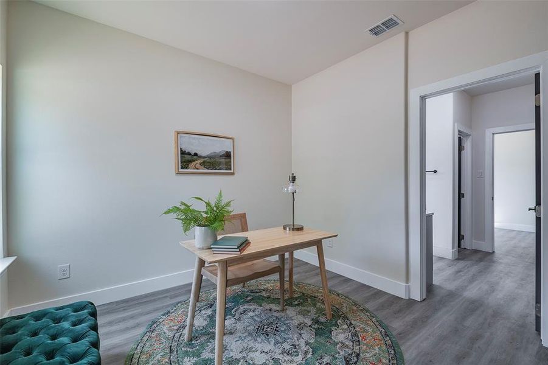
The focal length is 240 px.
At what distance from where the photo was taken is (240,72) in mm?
3373

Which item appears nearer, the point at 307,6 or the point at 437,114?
the point at 307,6

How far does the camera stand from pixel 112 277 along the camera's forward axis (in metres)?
2.47

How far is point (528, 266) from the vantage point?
337cm

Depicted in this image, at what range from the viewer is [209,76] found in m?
3.09

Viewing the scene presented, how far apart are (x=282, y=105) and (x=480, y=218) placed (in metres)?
3.96

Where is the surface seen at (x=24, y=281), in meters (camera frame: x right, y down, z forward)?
(-2.16, 0.86, 2.09)

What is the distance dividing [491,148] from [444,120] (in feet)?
3.80

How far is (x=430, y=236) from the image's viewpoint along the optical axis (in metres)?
2.84

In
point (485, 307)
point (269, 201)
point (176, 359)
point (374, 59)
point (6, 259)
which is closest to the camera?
point (176, 359)

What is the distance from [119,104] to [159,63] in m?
0.66

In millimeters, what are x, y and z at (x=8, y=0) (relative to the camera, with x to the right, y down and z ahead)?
(-2243, -1537, 2039)

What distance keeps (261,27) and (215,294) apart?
111 inches

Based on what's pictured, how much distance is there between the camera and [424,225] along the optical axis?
2516 millimetres

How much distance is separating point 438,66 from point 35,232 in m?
4.02

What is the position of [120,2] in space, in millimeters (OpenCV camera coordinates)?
(-1345, -1571, 2111)

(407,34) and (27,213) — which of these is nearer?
(27,213)

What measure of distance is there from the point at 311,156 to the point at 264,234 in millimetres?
1858

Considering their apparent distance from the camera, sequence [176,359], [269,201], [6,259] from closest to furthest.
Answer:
[176,359] < [6,259] < [269,201]

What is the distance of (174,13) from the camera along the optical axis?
2229 mm

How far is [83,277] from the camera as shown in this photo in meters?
2.32

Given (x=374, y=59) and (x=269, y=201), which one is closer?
(x=374, y=59)

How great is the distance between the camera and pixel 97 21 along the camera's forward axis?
2.38 m
